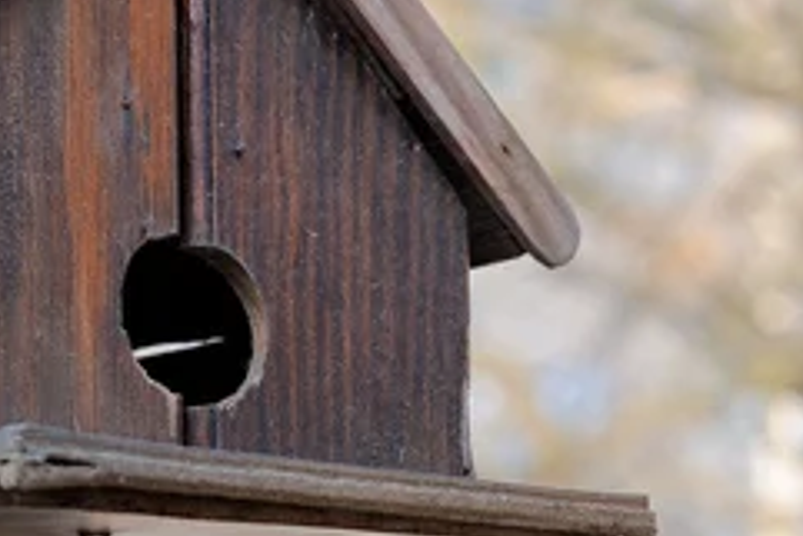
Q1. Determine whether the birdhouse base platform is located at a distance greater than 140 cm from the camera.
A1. No

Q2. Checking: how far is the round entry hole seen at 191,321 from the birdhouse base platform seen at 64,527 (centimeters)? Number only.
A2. 14.5

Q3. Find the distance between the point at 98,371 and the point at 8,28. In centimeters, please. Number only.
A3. 7.9

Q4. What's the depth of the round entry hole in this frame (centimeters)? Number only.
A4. 101.6

